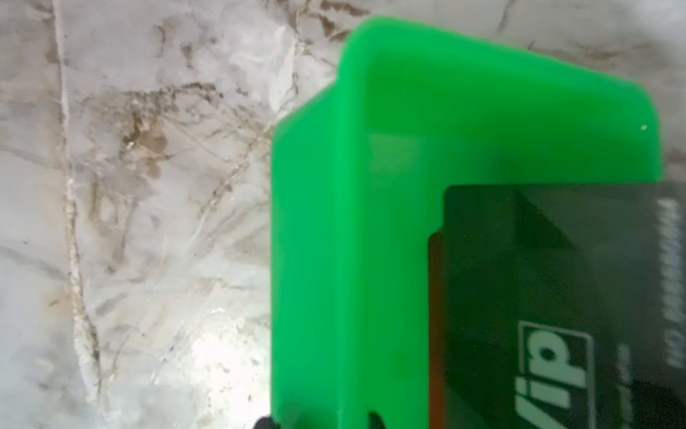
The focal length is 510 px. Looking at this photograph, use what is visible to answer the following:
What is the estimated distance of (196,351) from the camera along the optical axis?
0.179 metres

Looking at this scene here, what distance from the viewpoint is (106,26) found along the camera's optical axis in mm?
187

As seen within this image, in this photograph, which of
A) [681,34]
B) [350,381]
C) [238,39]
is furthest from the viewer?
[238,39]

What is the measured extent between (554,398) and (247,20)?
0.139m

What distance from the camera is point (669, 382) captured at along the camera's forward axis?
92 millimetres

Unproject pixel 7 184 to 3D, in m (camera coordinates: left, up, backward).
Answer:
(0.135, 0.012, -0.199)

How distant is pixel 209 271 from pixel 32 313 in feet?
0.254

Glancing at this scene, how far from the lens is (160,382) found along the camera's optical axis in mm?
183

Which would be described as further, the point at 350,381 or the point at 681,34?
the point at 681,34

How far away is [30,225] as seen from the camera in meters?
0.196

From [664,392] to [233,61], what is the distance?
0.146 m

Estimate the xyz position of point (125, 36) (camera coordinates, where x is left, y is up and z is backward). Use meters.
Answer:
(0.083, 0.064, -0.185)

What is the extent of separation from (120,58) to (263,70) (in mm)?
60

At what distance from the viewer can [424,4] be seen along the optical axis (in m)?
0.157

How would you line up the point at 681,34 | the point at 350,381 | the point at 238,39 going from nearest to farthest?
the point at 350,381 → the point at 681,34 → the point at 238,39

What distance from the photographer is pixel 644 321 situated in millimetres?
94

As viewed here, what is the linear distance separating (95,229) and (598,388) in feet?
0.549

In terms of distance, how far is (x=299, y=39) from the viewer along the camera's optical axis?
6.60 inches

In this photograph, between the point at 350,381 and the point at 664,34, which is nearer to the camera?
the point at 350,381

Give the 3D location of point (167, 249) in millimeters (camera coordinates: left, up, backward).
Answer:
(63, -11, -181)

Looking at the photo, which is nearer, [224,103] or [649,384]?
[649,384]

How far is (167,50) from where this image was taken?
180mm

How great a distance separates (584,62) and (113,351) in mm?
180
